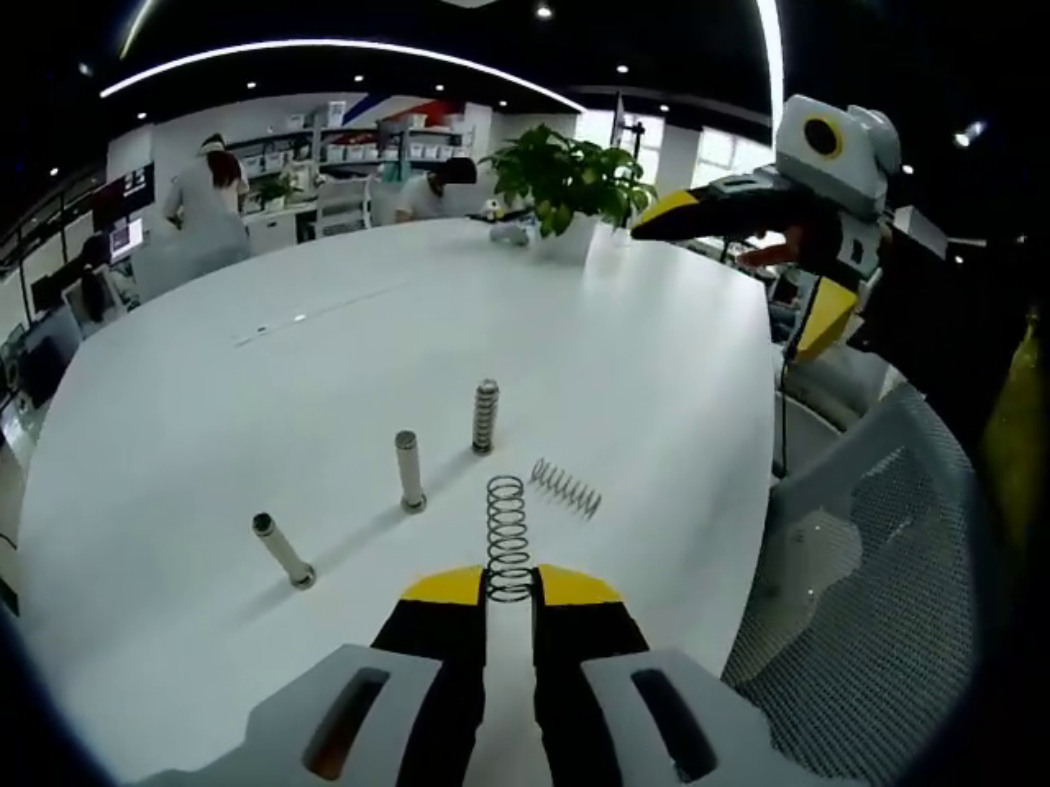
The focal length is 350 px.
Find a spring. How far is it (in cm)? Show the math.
Location: (575, 492)
Endpoints: (533, 465), (596, 508)
Apparent span = √((596 − 533)² + (508 − 465)²) = 76 px
True span ≈ 5.4 cm
Depth = focal length × true span / apparent span = 350 × 5.4 / 76 = 24.9 cm
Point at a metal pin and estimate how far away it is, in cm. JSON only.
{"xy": [301, 573], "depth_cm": 14.6}
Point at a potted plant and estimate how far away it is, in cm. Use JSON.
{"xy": [581, 184], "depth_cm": 60.3}
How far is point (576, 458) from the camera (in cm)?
26.3
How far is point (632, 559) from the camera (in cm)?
19.6
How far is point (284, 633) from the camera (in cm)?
12.5
